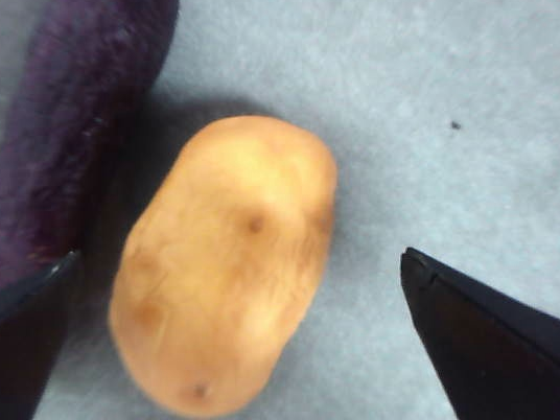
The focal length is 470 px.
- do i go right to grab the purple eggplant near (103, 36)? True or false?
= False
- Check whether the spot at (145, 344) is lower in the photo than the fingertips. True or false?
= True
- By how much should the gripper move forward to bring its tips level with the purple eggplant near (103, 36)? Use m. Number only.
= 0.049
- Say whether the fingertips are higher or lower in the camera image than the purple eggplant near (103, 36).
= Lower
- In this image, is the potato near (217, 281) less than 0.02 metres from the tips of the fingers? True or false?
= True
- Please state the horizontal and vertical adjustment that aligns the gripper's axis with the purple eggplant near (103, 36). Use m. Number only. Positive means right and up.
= -0.046, 0.058
